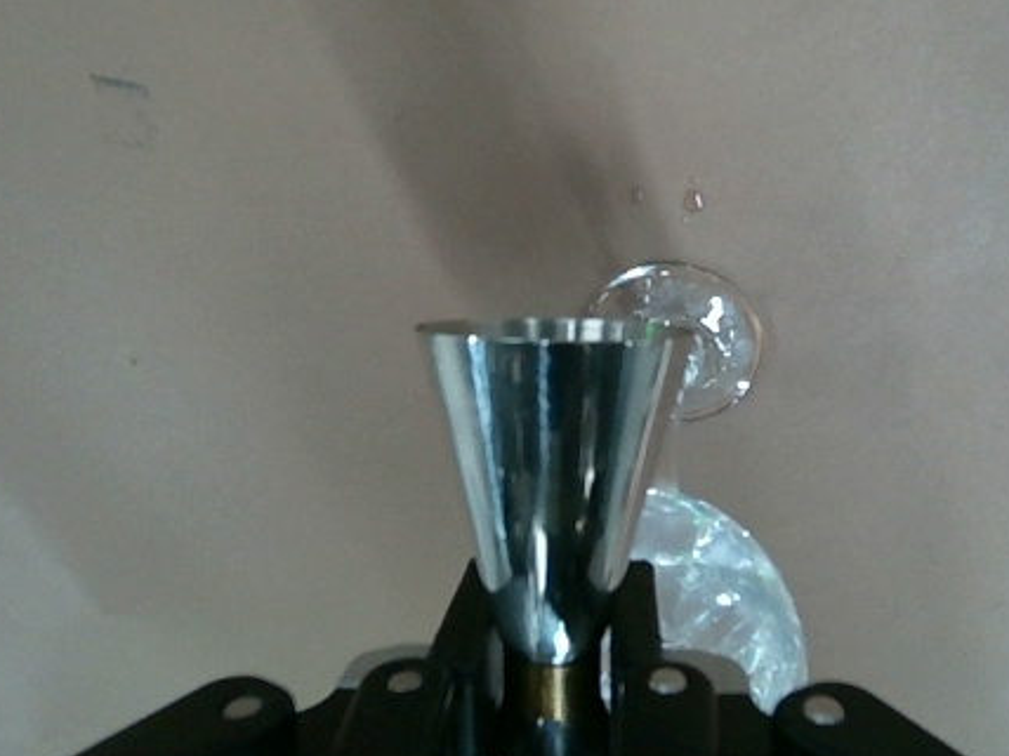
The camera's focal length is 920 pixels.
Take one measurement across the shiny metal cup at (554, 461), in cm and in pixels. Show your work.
True size: about 5.2 cm
Opposite edges: (554, 319), (554, 662)
Size in the image = 662 - 319 = 343 px
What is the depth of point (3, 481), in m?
0.41
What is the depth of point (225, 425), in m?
0.39
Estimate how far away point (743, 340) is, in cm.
33.6
